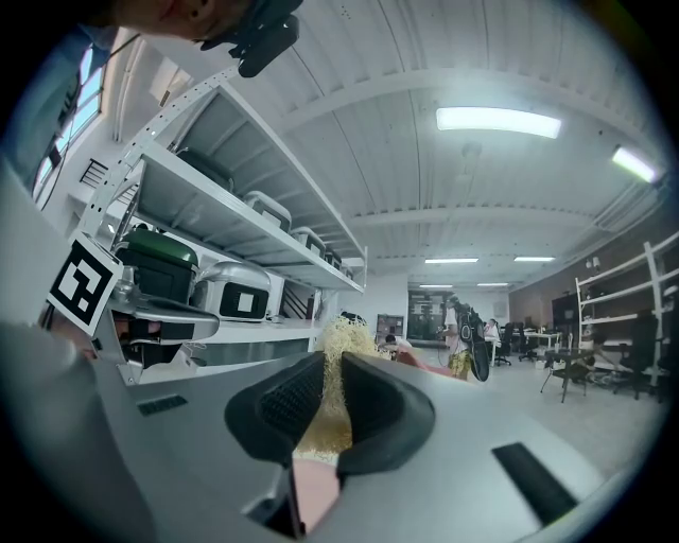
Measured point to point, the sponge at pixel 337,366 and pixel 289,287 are five hundred twenty-five centimetres apart.
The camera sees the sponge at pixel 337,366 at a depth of eleven centimetres.
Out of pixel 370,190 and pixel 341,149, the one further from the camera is pixel 370,190.
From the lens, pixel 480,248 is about three hundred three centimetres away.
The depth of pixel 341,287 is one hundred seventy-four centimetres.
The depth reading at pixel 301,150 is one hundred sixty-three centimetres.
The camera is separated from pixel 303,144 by one hundred fifty-five centimetres.
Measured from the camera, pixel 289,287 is five hundred twelve centimetres away.
